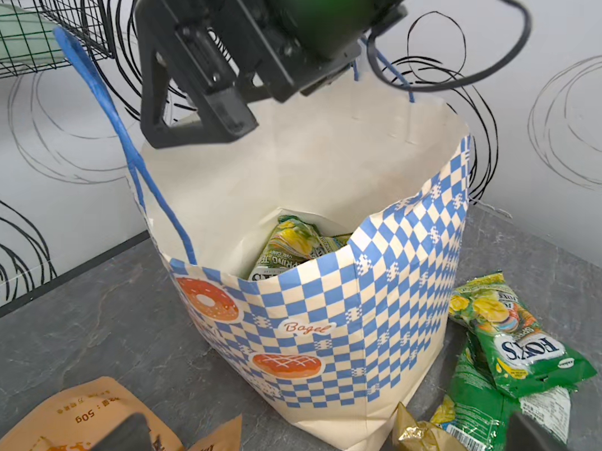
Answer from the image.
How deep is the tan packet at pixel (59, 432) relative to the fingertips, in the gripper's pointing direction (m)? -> I'd say 0.15 metres.
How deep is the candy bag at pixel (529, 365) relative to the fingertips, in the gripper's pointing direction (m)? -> I'd say 0.23 metres.
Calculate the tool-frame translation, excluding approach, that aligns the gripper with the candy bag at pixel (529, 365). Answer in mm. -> Shift 221 millimetres to the right and 231 millimetres down.
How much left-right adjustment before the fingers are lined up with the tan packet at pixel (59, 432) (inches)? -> Should be 9 inches to the left.
